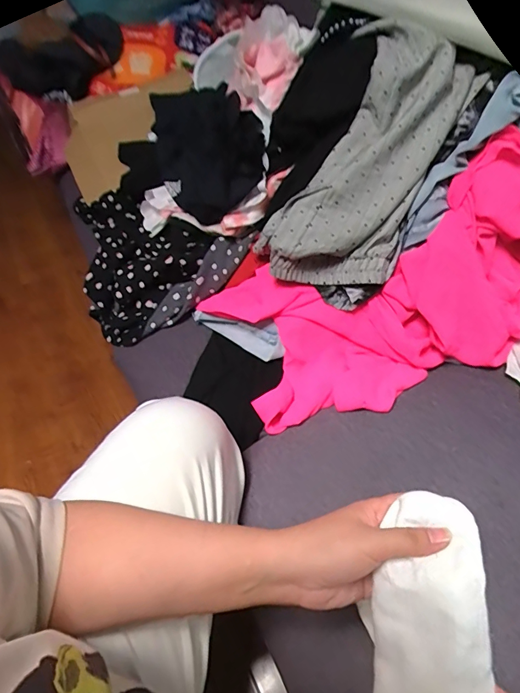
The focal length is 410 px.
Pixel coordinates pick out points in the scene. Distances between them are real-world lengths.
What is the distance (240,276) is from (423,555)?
0.534m

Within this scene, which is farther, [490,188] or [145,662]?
[490,188]

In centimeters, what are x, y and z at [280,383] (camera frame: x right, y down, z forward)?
(3.3, 5.9, 65.8)

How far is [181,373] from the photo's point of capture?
695 millimetres

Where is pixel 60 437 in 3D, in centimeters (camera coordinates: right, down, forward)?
(-54.4, 24.7, 111.9)

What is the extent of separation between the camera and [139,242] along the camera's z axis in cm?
79.4

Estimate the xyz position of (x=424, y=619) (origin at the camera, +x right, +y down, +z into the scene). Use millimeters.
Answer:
(121, 201, 303)

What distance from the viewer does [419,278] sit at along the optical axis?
60.2 centimetres

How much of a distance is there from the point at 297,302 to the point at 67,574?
476 millimetres

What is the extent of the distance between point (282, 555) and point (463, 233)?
1.647 ft

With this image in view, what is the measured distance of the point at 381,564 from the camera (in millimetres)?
327

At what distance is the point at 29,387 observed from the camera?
3.928 ft

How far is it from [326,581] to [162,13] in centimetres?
126.7

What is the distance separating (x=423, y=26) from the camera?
0.559m

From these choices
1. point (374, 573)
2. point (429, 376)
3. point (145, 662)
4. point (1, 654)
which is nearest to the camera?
point (1, 654)

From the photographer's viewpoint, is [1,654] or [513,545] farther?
[513,545]

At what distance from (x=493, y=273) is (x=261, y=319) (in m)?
0.349

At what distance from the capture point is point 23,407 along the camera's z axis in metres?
1.140

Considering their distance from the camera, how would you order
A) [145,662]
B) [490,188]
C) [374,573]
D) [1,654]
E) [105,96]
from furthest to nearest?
[105,96] → [490,188] → [145,662] → [374,573] → [1,654]

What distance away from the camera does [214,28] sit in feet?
3.757

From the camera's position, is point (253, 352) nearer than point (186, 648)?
No

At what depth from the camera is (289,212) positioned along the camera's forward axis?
0.609m

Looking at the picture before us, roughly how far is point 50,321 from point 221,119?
92.2 centimetres
